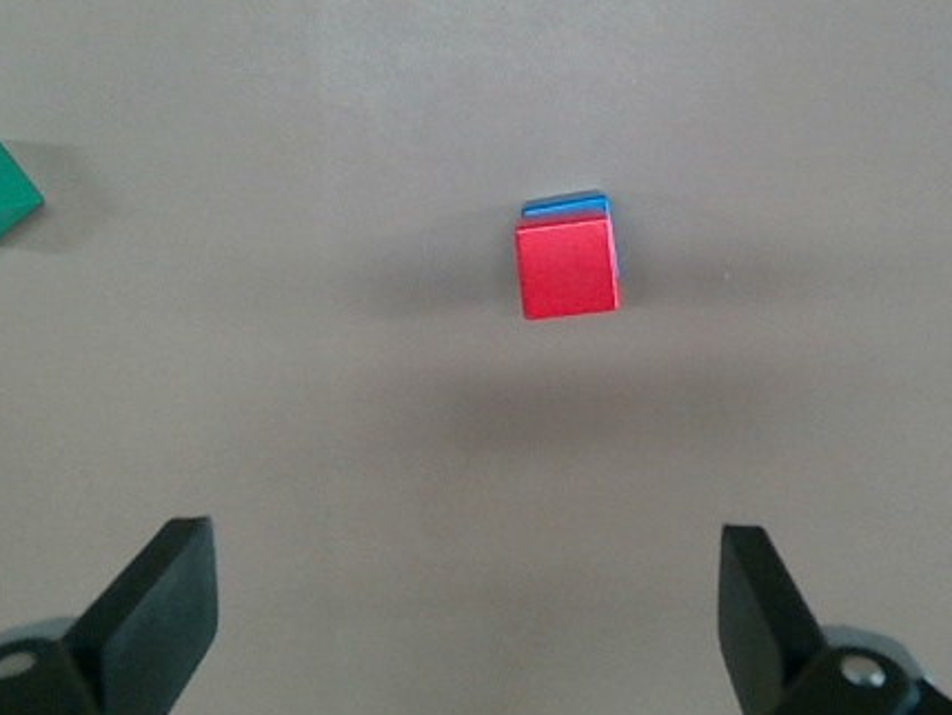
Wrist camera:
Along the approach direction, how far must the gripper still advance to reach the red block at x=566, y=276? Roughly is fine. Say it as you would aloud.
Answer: two hundred eighty-two millimetres
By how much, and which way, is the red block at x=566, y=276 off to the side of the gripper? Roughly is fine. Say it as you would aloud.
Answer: thirty-two millimetres to the right
